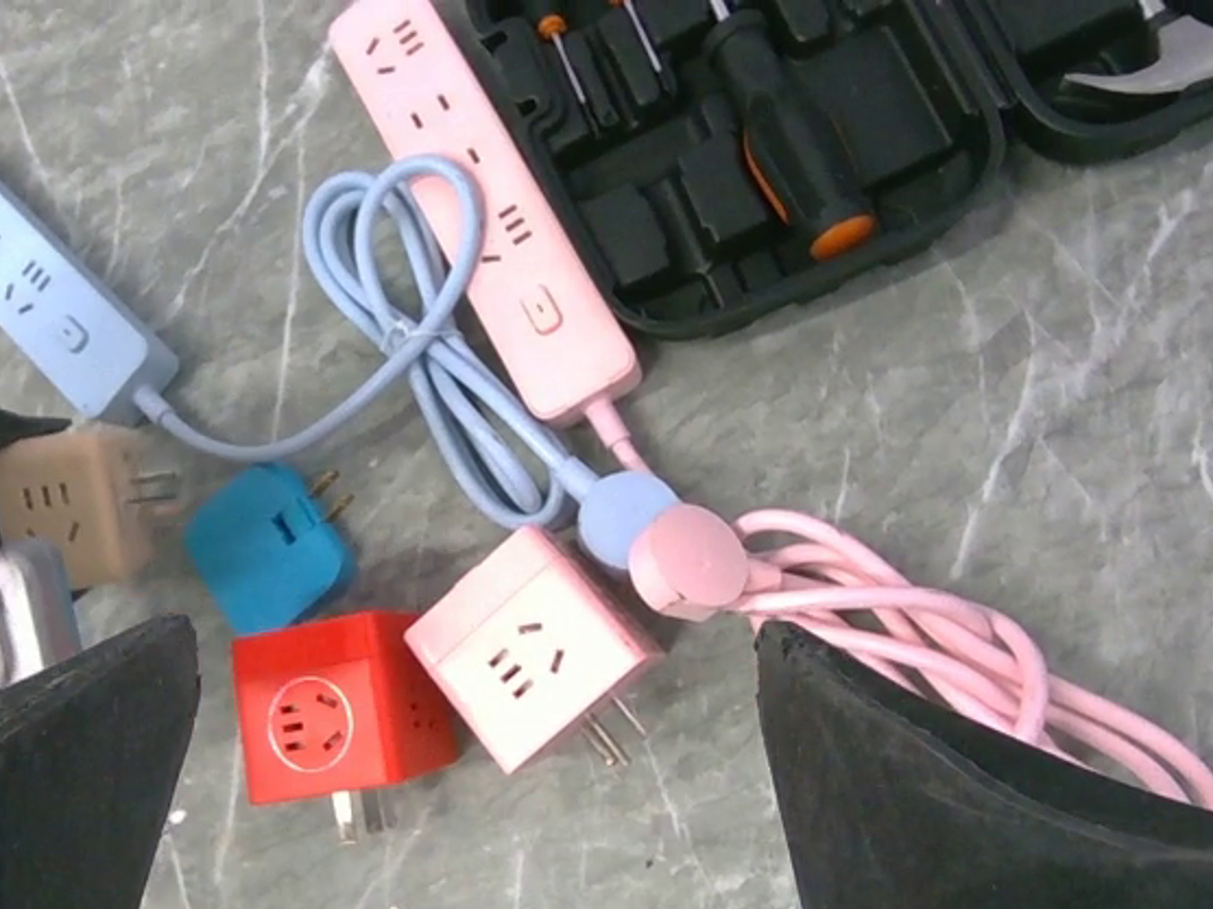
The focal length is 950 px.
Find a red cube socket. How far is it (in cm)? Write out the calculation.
Position in the image: (339, 703)
Opposite edges: (325, 619), (356, 791)
Size in pixels = √((356 - 325)² + (791 - 619)²) = 175 px
Actual size ≈ 5.9 cm
Distance = focal length · actual size / size in pixels = 950 · 5.9 / 175 = 32.0 cm
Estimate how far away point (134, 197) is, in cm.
45.0
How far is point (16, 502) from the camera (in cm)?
34.0
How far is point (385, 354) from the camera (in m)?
0.402
